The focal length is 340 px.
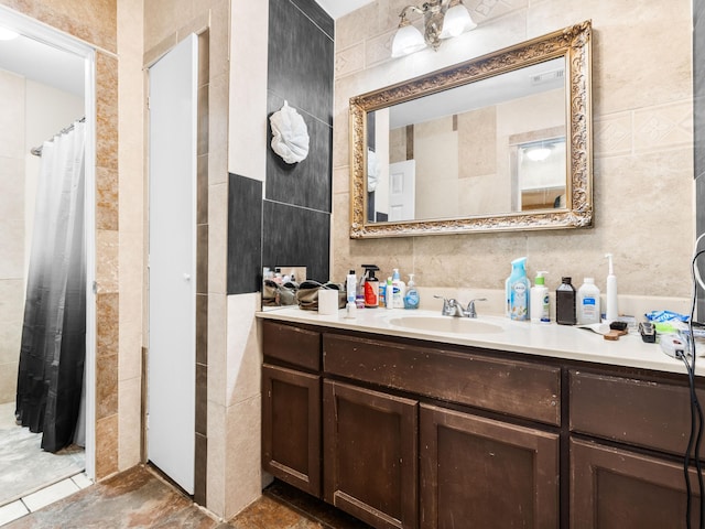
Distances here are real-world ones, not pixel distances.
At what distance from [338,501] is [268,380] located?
1.79 ft

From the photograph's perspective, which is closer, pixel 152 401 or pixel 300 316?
pixel 300 316

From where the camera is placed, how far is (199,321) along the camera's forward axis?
4.93 ft

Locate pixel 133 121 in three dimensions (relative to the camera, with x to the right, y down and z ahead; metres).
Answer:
(-1.14, -0.74, 1.77)

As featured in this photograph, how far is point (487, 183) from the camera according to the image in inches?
60.1

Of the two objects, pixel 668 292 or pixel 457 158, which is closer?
pixel 668 292

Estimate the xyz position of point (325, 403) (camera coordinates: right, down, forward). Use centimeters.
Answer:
(-10, 54, 131)

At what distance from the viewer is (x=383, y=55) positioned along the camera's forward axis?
6.02 ft

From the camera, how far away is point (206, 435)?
4.80ft

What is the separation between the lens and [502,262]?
149cm

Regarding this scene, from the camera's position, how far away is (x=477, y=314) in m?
1.52

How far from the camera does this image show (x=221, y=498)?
4.58 ft

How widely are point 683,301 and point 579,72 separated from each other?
0.92 metres

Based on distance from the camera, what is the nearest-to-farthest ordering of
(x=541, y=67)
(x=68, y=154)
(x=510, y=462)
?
1. (x=510, y=462)
2. (x=541, y=67)
3. (x=68, y=154)

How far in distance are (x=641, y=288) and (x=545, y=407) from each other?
688 mm

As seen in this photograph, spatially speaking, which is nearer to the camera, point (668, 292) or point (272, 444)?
point (668, 292)

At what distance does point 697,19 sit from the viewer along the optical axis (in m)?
1.11

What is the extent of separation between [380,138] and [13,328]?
2.86 metres

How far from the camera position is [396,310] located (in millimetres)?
1667

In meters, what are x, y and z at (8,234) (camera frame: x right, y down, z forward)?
(-2.42, -0.21, 2.39)

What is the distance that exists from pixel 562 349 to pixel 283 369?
104 cm

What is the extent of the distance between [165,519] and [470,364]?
1408 mm

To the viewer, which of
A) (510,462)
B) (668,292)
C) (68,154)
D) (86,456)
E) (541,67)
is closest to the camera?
(510,462)
